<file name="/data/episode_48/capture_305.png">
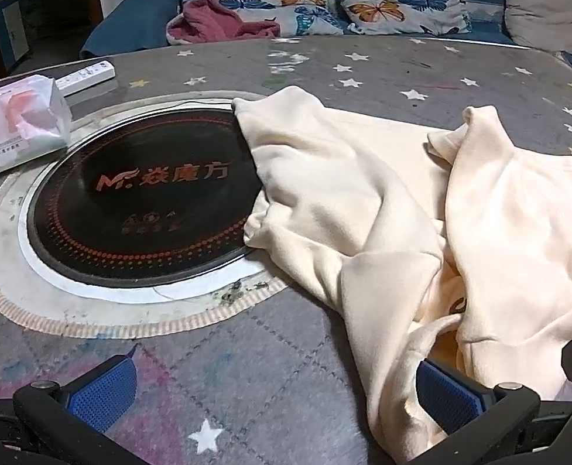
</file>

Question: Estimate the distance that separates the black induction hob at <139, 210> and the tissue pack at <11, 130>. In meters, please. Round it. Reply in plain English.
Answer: Approximately 0.17 m.

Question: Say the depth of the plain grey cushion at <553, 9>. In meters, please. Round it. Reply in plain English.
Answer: Somewhere near 1.66 m.

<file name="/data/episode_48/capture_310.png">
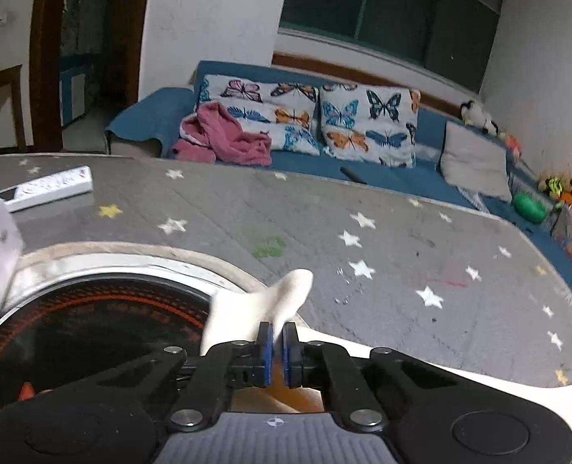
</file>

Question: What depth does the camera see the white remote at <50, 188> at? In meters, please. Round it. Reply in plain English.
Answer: About 0.27 m from the camera.

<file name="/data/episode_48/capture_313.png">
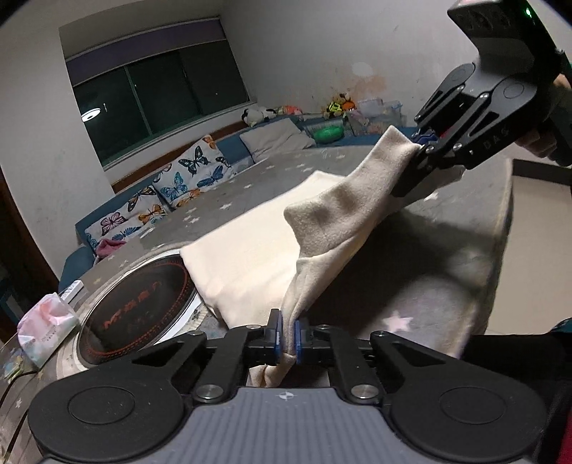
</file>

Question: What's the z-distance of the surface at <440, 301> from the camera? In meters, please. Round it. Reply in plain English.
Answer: Estimated at 0.18 m.

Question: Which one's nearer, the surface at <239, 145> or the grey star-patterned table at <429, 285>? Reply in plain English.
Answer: the grey star-patterned table at <429, 285>

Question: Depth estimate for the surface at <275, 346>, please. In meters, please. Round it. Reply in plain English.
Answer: Its depth is about 0.11 m.

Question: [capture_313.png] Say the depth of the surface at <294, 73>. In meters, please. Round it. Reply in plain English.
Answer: It's about 2.39 m away.

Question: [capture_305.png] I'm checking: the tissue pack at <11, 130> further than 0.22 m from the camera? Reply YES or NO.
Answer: YES.

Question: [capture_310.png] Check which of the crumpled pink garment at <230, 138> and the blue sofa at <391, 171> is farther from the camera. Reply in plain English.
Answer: The blue sofa, I'd say.

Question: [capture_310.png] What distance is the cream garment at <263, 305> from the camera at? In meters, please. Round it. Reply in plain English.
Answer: Around 0.19 m.

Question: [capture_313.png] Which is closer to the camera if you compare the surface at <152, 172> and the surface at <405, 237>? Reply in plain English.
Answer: The surface at <405, 237> sits closer.

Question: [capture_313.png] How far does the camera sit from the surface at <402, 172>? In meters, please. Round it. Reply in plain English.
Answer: The surface at <402, 172> sits about 0.18 m away.

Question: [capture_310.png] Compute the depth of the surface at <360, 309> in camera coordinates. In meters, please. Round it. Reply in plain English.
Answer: Close to 0.24 m.

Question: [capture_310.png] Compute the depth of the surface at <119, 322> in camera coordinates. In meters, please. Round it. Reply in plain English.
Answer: Roughly 0.18 m.

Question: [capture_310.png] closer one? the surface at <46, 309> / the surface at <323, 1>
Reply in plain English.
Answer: the surface at <46, 309>

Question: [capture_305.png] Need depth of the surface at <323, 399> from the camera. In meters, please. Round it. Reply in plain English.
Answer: The depth is 0.20 m.

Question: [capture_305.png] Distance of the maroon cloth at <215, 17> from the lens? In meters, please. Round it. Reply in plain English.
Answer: Its depth is about 1.43 m.

